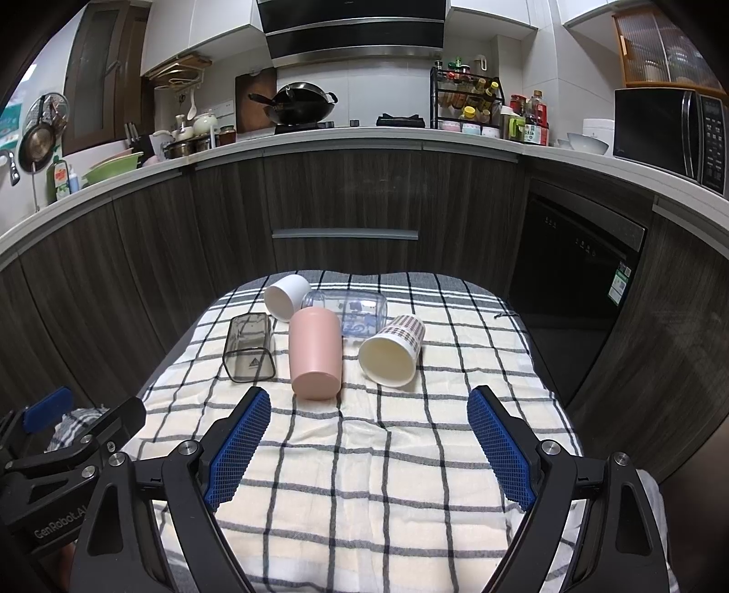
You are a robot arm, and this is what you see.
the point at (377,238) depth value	1058mm
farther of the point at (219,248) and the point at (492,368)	the point at (219,248)
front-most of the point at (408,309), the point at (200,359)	the point at (200,359)
